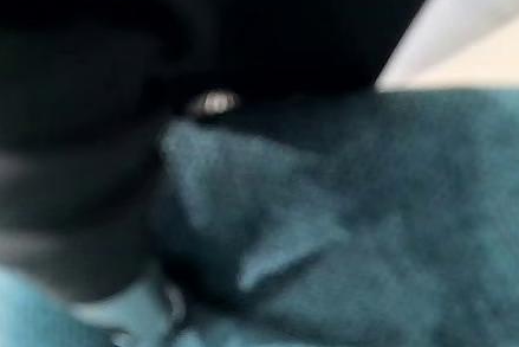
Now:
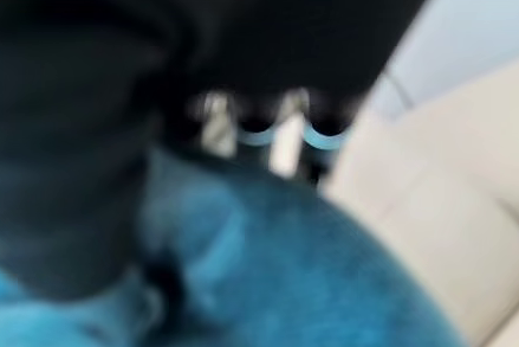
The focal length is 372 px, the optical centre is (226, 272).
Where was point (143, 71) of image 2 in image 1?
on the gripper
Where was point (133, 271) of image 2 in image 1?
on the gripper
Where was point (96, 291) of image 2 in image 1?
on the gripper
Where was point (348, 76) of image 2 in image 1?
on the gripper
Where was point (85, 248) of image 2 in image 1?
on the gripper
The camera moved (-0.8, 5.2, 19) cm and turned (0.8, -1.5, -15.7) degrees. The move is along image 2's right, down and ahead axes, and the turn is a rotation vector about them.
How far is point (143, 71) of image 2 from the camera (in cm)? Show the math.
Match in image 1: it moves with the camera, so can't triangulate
Depth ≈ 5.6 cm
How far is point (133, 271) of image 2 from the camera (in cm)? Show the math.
Match in image 1: it moves with the camera, so can't triangulate
Depth ≈ 7.9 cm
